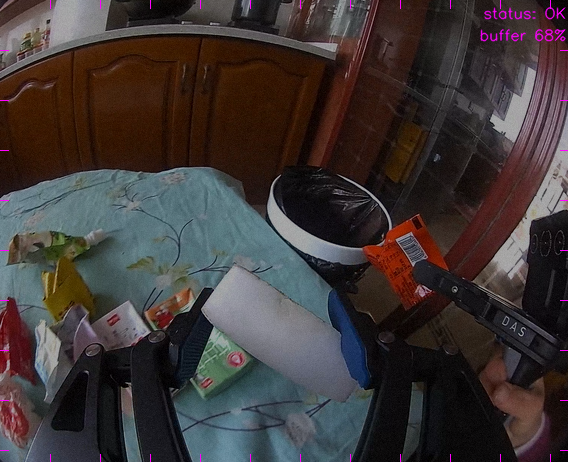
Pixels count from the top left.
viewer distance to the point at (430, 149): 97.3 cm
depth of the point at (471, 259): 36.7 cm
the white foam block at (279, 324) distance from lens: 8.5 cm
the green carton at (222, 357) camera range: 15.2 cm
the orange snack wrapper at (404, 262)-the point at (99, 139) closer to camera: the orange snack wrapper at (404, 262)
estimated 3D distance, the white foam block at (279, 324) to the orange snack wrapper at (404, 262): 12.3 cm
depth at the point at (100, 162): 65.9 cm
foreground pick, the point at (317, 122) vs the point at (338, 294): the point at (338, 294)
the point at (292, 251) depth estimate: 30.2 cm
